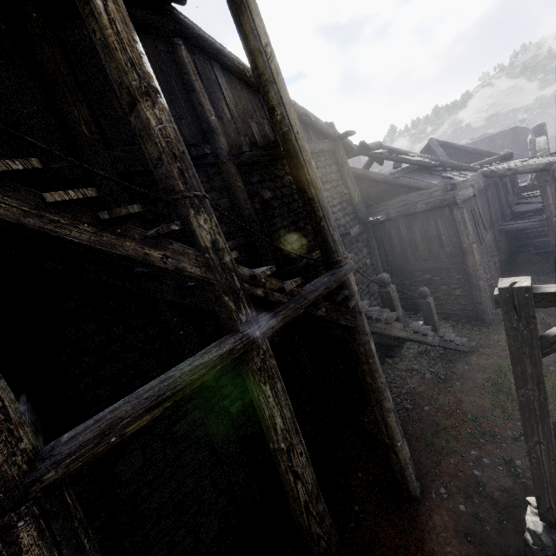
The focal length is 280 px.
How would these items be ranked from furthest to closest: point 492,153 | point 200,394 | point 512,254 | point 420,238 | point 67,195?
point 492,153 > point 512,254 > point 420,238 > point 200,394 > point 67,195

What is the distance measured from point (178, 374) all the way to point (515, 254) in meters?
19.2

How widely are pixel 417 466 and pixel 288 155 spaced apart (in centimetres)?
725

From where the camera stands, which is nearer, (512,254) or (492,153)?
(512,254)

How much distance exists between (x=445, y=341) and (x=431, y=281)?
14.6ft

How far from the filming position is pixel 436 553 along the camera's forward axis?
486cm

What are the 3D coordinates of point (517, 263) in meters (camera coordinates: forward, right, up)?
(14.58, 12.55, 0.75)

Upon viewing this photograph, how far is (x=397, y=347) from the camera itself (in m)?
10.4

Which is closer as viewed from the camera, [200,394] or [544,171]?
[200,394]

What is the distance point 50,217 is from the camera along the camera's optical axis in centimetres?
227

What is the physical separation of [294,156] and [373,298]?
6.82 m

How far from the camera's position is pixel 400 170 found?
1196cm

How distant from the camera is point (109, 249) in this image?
252 cm

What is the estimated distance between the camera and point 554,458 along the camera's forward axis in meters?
3.44

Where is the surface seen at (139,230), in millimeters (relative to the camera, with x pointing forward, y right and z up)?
(2707, -1349, 461)

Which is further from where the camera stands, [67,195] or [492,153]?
[492,153]

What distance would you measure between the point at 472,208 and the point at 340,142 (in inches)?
270

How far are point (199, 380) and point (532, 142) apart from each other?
143 ft

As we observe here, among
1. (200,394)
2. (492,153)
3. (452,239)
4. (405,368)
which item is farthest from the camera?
(492,153)

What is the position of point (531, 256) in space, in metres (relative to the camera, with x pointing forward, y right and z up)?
(14.54, 13.24, 1.11)

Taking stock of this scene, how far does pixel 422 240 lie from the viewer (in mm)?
11469

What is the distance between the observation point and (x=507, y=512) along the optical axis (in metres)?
5.12

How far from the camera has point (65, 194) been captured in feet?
7.38
